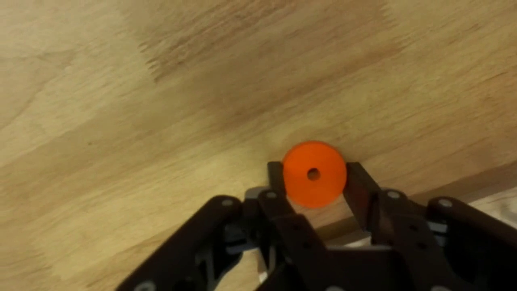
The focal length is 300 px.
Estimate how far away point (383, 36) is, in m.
0.162
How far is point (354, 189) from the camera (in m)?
0.152
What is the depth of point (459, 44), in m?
0.162
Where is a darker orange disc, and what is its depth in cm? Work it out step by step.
Pixel: (315, 168)
Endpoints: (310, 141), (319, 206)
Size in the image = √((319 - 310)² + (206 - 141)²) = 66 px
Real size ≈ 3.6 cm
Depth = focal length × real size / size in the image = 300 × 3.6 / 66 = 16.4 cm
